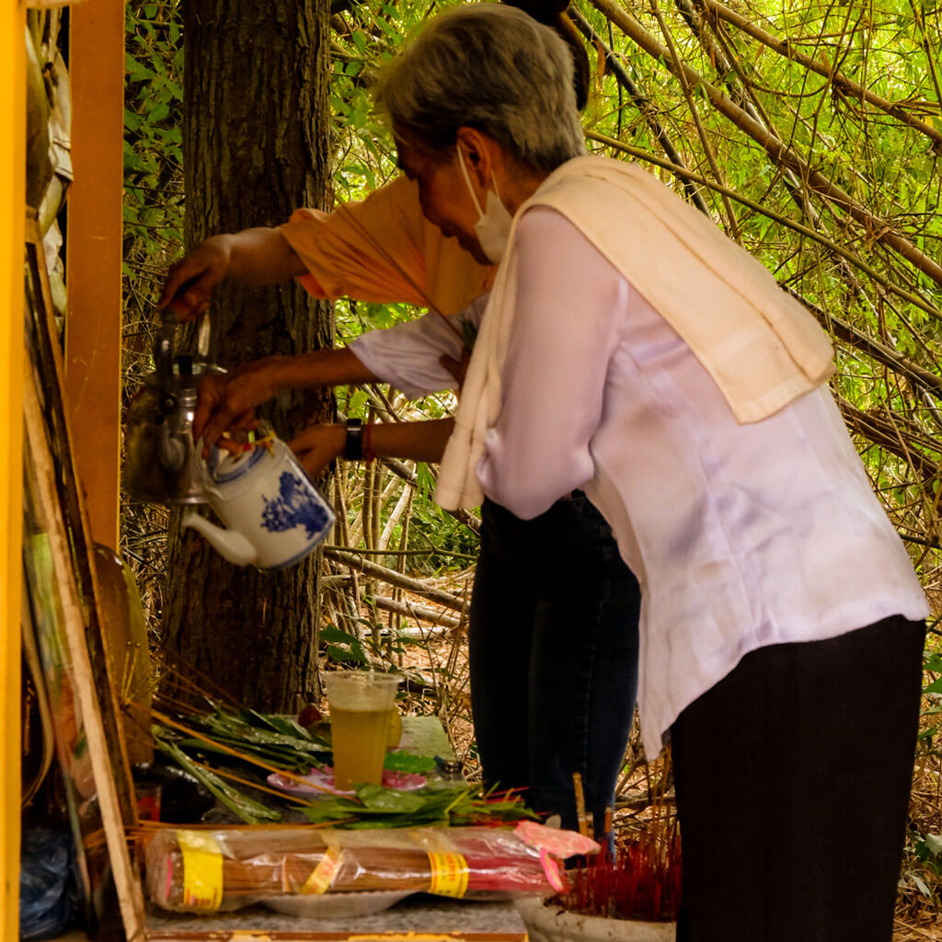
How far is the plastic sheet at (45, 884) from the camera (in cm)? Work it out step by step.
Edge pixels: (48, 827), (48, 939)
True span ≈ 10.4 cm
Apparent span = 939 - 827 = 112 px
Focal length ≈ 3270 px
Distance from the camera = focal length × true span / apparent span = 3270 × 10.4 / 112 = 303.6 cm
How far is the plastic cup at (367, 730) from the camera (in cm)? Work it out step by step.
Edge pixels: (361, 671), (361, 786)
True span ≈ 11.9 cm
Apparent span = 786 - 671 = 115 px
Distance from the camera = focal length × true span / apparent span = 3270 × 11.9 / 115 = 338.4 cm
